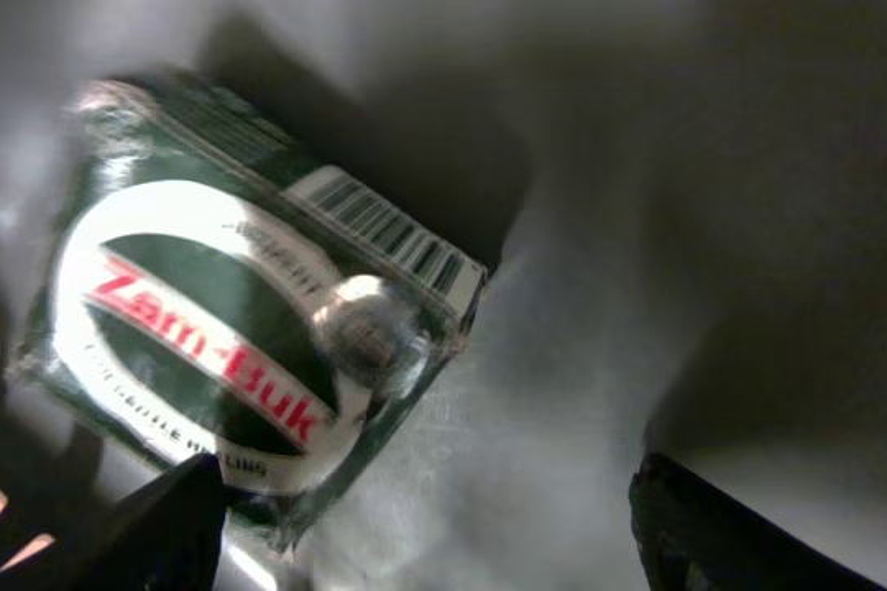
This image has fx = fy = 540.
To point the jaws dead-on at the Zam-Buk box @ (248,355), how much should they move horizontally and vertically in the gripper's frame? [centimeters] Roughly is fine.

2 centimeters left / 3 centimeters up.

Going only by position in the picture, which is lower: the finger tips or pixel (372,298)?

The finger tips.

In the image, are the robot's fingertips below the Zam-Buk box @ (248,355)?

Yes.

